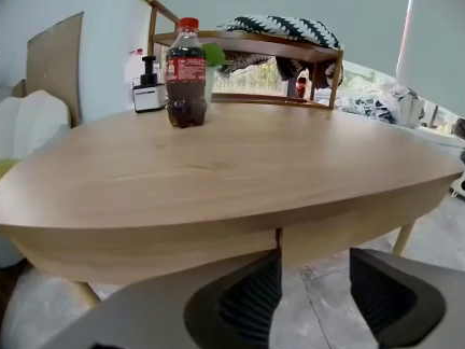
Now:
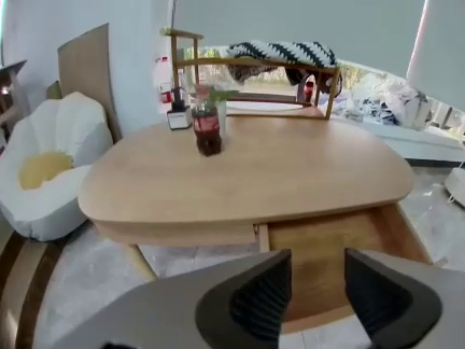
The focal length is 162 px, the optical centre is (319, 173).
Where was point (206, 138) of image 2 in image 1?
[183, 95]
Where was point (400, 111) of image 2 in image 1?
[396, 108]
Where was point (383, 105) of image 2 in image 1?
[377, 103]
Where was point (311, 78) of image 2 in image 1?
[304, 72]
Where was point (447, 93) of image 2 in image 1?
[434, 90]
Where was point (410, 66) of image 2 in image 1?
[399, 64]
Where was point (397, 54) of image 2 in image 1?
[386, 53]
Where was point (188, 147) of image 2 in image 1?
[155, 124]
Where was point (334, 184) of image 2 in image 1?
[392, 158]
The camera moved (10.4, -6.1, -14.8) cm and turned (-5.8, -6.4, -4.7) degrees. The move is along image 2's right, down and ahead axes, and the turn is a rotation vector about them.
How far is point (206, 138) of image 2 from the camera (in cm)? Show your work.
In image 1: (183, 95)
Lens distortion: too large to triangulate
Depth ≈ 33.2 cm
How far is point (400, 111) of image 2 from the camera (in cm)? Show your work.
In image 1: (396, 108)
Lens distortion: too large to triangulate
Depth ≈ 110.3 cm
